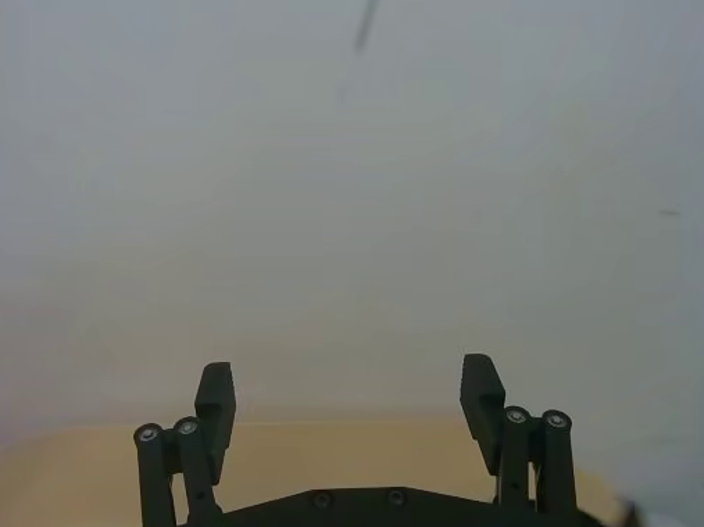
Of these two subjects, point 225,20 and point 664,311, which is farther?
point 664,311

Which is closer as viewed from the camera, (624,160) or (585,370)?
(624,160)

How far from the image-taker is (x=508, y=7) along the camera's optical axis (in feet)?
0.896

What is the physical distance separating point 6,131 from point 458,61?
24.8cm

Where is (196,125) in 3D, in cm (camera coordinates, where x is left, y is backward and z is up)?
(8.7, -29.9, 7.7)

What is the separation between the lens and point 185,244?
327 millimetres

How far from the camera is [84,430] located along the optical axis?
31.2 centimetres

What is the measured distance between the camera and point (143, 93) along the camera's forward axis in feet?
0.946

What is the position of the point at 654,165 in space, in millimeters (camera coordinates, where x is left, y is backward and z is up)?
(-171, -313, 55)

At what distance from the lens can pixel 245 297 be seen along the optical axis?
1.135 ft

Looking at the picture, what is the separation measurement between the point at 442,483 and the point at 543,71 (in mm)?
275

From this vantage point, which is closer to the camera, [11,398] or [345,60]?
[345,60]

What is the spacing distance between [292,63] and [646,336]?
0.925 feet

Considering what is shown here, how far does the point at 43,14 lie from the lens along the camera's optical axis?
26.6 centimetres

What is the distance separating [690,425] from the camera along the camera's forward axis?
15.63 inches

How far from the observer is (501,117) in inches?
11.81

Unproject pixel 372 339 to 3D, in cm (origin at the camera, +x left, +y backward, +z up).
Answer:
(-1.4, -36.9, -5.1)

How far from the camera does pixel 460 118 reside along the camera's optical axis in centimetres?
30.4

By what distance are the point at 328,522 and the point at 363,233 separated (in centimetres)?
24.2

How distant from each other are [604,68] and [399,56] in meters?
0.107

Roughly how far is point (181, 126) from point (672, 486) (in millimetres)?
439
